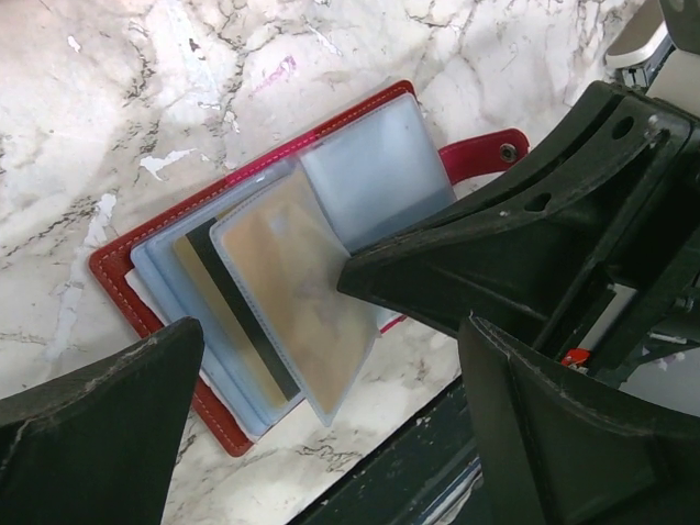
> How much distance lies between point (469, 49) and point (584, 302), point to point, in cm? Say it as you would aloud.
Sixteen centimetres.
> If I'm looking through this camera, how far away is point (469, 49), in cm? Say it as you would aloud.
Twenty-five centimetres.
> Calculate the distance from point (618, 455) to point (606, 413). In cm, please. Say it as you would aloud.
One centimetre.
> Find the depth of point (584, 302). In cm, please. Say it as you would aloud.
Sixteen centimetres.
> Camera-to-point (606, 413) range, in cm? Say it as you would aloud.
Seven centimetres.
